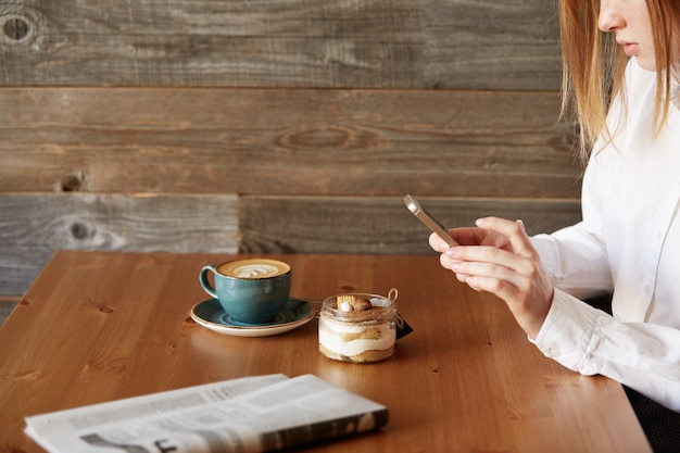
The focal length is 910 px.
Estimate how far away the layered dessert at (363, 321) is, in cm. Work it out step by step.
Edges: (318, 324), (398, 324)
Physical size ≈ 10.9 cm
Size in pixels = 398 − 318 = 80 px
Depth = focal length × physical size ÷ size in pixels = 910 × 10.9 ÷ 80 = 124.0 cm
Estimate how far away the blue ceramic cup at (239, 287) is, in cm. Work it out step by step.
Edges: (199, 281), (291, 281)
Physical size ≈ 13.7 cm
Size in pixels = 291 − 199 = 92 px
Depth = focal length × physical size ÷ size in pixels = 910 × 13.7 ÷ 92 = 135.5 cm
